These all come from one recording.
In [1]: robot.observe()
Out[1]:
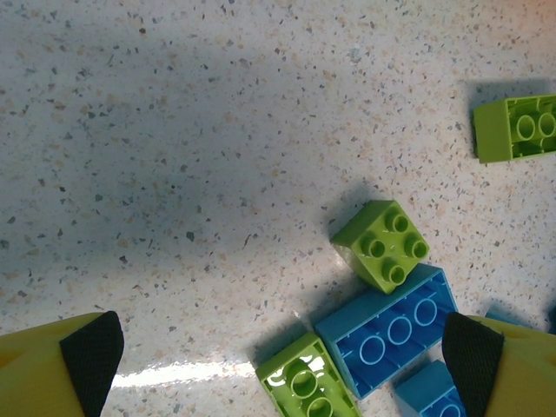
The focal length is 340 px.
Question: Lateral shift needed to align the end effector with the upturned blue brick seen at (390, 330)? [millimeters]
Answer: Right 51 mm.

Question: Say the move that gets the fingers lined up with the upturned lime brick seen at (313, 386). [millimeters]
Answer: Right 14 mm and down 67 mm.

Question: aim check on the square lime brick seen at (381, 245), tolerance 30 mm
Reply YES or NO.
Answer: NO.

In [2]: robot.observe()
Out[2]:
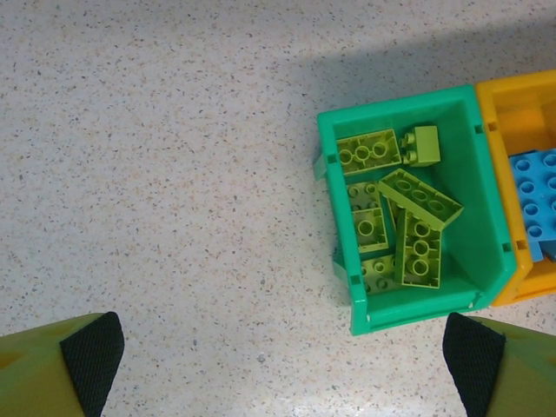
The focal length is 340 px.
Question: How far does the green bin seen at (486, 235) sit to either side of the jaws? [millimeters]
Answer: Right 154 mm.

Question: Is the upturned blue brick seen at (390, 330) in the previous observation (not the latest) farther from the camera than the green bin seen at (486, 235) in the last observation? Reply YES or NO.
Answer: NO.

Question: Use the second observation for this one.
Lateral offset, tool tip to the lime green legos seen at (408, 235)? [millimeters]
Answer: Right 109 mm.

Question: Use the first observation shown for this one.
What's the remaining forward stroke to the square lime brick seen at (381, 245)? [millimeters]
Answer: Approx. 57 mm.

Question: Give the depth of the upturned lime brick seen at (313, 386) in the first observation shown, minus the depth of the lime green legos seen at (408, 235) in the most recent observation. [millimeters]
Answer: -142 mm.

